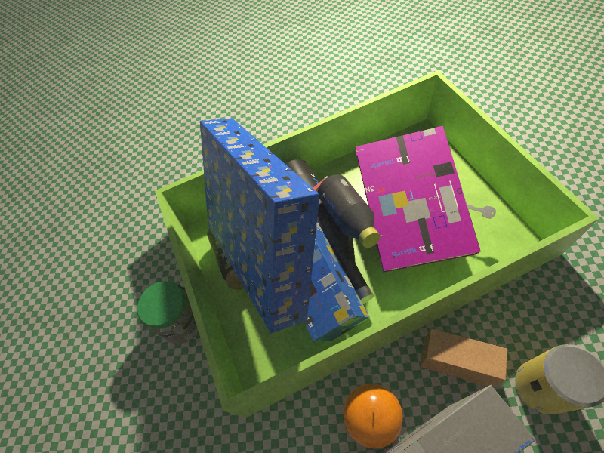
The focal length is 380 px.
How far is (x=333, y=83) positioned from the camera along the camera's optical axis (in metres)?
0.96

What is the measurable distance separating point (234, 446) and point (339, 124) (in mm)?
588

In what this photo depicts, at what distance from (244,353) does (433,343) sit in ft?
0.99

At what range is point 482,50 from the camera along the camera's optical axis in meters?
0.96

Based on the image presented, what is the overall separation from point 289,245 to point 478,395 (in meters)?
0.25

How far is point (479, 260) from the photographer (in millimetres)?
675

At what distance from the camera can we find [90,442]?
1.972ft

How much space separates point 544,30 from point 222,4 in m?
0.93

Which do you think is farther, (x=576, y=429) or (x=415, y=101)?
(x=415, y=101)

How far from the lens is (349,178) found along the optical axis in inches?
31.51

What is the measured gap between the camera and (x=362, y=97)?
924mm

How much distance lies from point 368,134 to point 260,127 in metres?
0.27

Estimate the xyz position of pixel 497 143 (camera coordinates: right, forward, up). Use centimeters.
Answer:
(35.0, 68.3, 14.8)

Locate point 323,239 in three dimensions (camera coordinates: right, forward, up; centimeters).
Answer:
(3.5, 62.8, -2.2)

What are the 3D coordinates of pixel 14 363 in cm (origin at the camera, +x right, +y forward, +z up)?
(-51.5, 68.3, -24.6)

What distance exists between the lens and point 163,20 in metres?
1.21

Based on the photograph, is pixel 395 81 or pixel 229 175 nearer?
pixel 229 175

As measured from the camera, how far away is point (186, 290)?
0.58 metres

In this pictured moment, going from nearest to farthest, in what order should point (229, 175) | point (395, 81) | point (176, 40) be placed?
point (229, 175)
point (395, 81)
point (176, 40)

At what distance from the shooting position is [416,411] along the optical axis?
0.57 m

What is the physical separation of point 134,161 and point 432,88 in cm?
68.8

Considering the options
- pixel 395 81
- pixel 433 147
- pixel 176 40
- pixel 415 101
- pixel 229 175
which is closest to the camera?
pixel 229 175

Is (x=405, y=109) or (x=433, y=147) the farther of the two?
(x=405, y=109)
